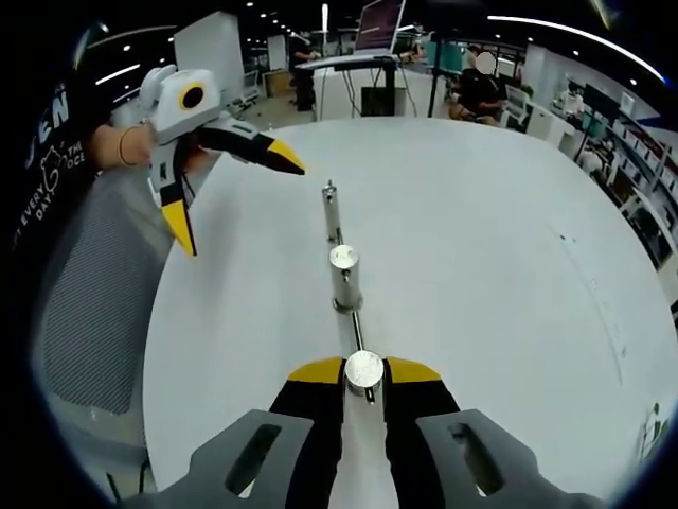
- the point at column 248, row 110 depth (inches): 131.3
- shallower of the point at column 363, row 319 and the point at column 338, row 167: point at column 363, row 319
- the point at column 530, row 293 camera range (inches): 7.4
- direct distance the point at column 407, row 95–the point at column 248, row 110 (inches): 134.1
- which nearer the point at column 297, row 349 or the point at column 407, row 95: point at column 297, row 349
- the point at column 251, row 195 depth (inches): 11.8
